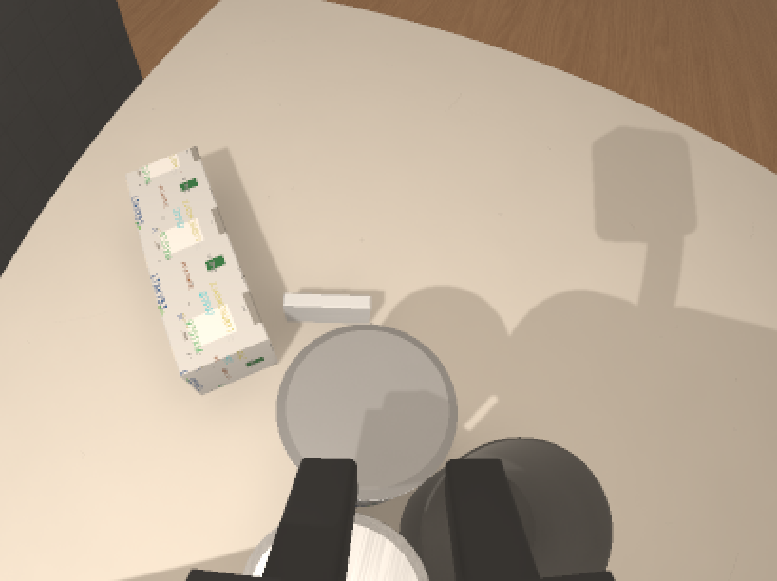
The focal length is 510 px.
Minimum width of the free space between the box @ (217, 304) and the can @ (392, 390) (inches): 1.5 inches
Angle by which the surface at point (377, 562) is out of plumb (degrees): 90°
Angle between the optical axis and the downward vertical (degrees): 26°
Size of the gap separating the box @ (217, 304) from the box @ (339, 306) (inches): 0.6 inches
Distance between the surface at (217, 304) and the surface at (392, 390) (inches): 5.3 inches
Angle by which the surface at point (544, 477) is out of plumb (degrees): 1°
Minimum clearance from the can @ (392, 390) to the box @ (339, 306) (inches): 1.8 inches
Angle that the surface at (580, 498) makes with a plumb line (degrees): 0°
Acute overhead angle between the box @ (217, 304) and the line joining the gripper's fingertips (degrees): 63°
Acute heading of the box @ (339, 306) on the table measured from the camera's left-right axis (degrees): 0°
